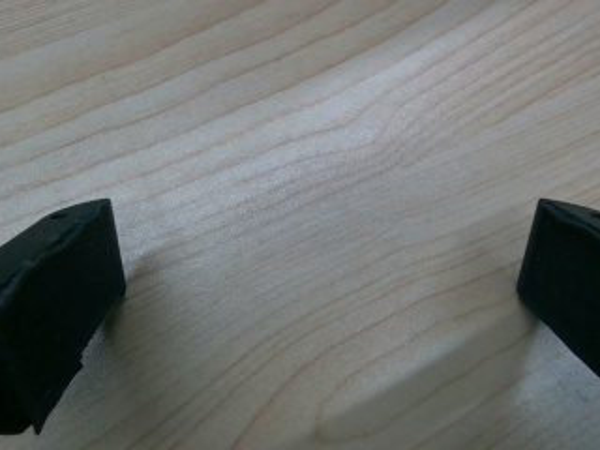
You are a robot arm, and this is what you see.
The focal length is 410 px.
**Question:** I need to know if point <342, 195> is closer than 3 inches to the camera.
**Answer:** no

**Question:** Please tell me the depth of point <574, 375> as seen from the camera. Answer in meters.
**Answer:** Roughly 0.093 meters.

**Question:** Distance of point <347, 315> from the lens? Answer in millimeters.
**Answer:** The camera is 96 millimeters from point <347, 315>.

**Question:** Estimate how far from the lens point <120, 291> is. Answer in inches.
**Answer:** Close to 3.7 inches.

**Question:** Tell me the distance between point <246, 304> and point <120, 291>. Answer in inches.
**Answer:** The distance is about 1.2 inches.

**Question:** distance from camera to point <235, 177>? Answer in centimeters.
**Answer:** It's roughly 10.8 centimeters from the lens.

